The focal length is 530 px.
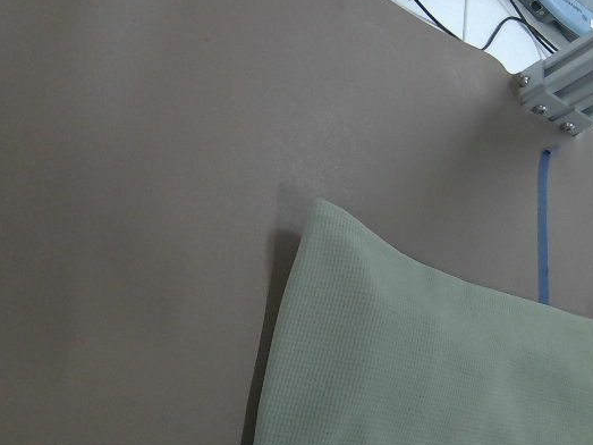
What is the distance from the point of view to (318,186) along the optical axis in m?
0.310

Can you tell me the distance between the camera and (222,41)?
0.309m

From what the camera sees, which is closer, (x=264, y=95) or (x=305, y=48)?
(x=264, y=95)

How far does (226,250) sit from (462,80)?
0.809 feet

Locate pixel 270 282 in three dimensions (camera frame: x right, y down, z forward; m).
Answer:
(-0.014, 0.031, 0.275)

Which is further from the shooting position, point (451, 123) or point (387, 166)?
point (451, 123)

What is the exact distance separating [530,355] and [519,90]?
0.212 metres

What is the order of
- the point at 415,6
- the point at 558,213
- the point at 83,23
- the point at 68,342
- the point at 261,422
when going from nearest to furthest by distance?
the point at 68,342
the point at 261,422
the point at 83,23
the point at 558,213
the point at 415,6

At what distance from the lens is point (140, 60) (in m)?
0.278

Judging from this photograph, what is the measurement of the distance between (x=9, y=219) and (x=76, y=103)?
67mm

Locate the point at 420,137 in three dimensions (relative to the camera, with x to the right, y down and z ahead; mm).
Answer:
(84, -58, 366)

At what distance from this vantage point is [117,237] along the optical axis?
242 millimetres

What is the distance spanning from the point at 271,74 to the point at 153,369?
0.605ft

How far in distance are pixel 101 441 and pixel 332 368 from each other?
0.118 metres

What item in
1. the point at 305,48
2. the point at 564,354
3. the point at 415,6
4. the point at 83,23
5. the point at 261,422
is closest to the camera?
the point at 261,422

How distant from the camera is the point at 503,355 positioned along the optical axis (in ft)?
1.108

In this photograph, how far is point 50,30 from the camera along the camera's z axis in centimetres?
25.8

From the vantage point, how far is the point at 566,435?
0.342 metres

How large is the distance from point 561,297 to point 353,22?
24.5 cm

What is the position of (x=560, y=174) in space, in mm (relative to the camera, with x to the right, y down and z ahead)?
(211, -39, 432)

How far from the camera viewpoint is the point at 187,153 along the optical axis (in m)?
0.274

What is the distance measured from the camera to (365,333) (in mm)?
291

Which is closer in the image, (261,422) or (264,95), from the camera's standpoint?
(261,422)
